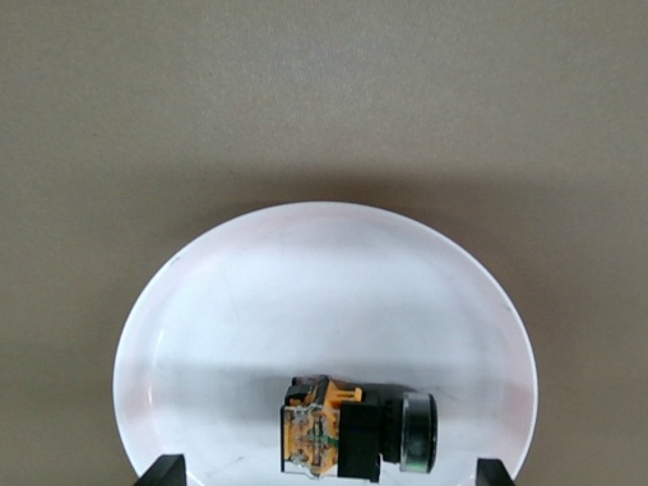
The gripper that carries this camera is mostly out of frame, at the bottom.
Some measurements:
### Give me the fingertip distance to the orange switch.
Around 4.2cm.

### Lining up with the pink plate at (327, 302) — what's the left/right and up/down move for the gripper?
0.7cm left; 4.7cm up.

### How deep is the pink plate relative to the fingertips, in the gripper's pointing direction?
Around 6.2cm.

